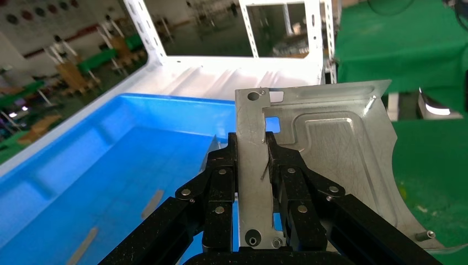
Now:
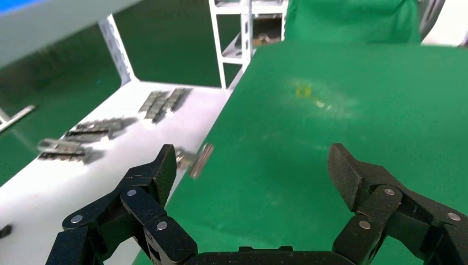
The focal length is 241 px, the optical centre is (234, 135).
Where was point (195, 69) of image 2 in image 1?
hidden
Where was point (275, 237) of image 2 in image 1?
out of view
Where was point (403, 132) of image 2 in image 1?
out of view
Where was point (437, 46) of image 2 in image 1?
out of view
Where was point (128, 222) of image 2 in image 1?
on the gripper
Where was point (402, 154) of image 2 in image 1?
out of view
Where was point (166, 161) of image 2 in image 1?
on the gripper
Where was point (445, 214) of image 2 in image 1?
on the gripper
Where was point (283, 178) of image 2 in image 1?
out of view
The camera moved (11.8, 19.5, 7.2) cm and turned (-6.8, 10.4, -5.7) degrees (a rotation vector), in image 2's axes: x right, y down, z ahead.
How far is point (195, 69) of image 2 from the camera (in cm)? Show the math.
Same point in image 1: hidden, so can't triangulate
Estimated depth: about 244.3 cm
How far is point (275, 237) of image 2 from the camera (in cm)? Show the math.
Same point in image 1: out of view, so can't triangulate
Estimated depth: about 30.7 cm
